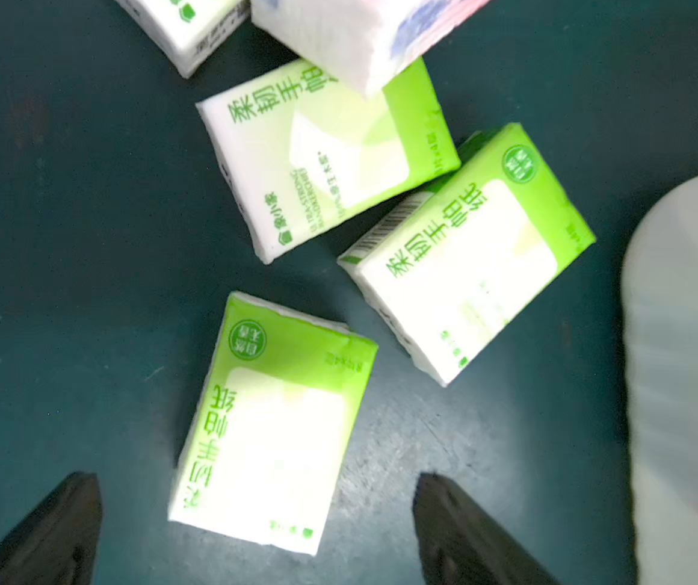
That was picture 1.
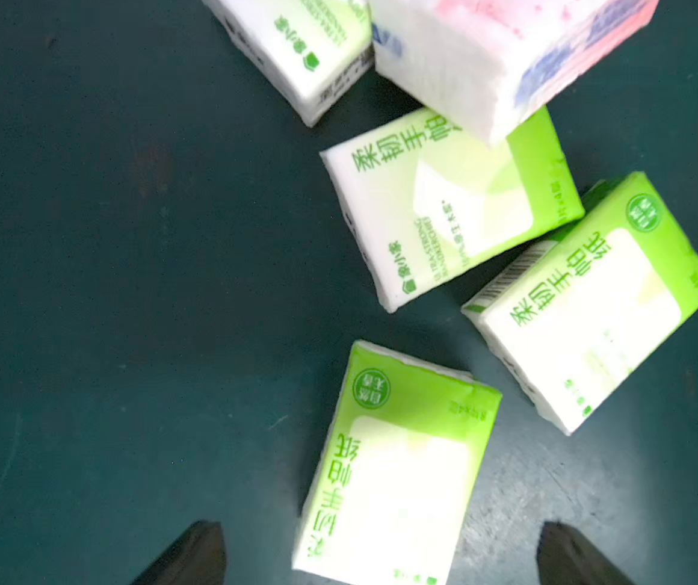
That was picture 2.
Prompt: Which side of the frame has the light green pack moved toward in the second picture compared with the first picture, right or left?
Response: Right

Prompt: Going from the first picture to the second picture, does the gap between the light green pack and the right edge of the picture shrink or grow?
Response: Shrink

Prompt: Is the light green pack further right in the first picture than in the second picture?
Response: No

